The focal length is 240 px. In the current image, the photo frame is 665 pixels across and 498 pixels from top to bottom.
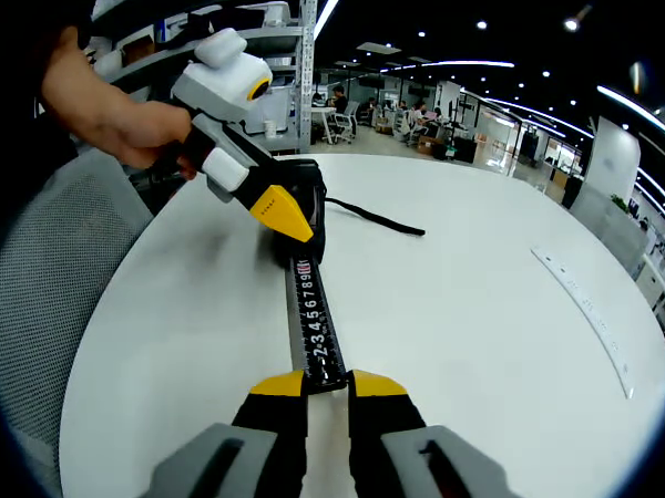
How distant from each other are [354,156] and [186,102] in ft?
1.57

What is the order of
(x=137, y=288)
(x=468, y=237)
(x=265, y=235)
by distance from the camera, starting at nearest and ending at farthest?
(x=137, y=288), (x=265, y=235), (x=468, y=237)

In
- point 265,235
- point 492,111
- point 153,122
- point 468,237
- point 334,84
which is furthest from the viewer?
point 334,84

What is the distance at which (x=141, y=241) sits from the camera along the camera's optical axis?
0.783ft

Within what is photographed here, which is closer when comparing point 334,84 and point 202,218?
point 202,218

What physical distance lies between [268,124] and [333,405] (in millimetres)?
1136

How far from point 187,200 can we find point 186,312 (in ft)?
0.82

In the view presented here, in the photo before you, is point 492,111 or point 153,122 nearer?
point 153,122

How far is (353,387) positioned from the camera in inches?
3.53

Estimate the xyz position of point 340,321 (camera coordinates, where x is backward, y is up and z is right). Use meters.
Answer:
(-0.168, -0.054, 0.006)

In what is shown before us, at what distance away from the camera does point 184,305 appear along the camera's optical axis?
0.17m

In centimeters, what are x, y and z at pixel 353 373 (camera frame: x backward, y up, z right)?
(-9.8, -5.8, 1.0)

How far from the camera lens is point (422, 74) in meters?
4.55

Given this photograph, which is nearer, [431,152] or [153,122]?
[153,122]

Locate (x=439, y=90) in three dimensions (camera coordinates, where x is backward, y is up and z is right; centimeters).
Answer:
(-447.2, 406.2, 268.6)

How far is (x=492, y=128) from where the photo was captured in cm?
404.6

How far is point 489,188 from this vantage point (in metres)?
0.49

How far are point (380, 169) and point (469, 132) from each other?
506.4 centimetres

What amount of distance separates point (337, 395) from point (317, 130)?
14.695 ft

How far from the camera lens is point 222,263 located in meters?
0.21

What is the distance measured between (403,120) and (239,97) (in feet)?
17.21

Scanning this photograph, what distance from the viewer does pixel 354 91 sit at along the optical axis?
511.6 cm

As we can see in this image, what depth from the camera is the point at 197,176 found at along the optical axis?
1.441 ft
